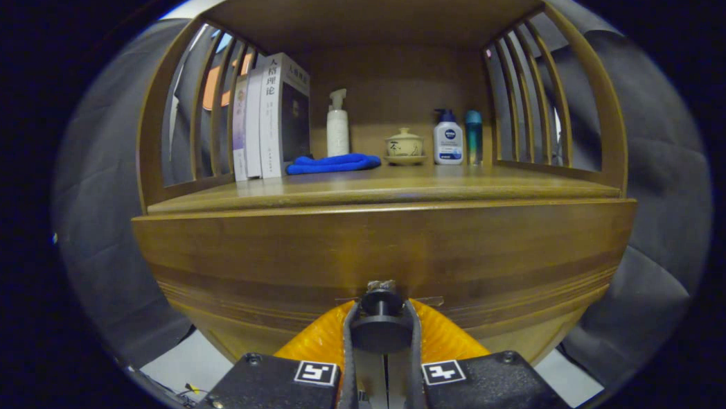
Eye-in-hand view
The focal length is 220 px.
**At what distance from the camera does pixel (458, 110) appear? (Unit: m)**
Around 0.427 m

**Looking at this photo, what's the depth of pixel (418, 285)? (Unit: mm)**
Around 133 mm

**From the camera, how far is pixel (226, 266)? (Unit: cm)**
Around 14.7 cm

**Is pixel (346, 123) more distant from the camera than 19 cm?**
Yes

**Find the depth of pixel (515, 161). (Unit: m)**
Around 0.344 m

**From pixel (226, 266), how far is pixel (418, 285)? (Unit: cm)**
Around 14.7 cm

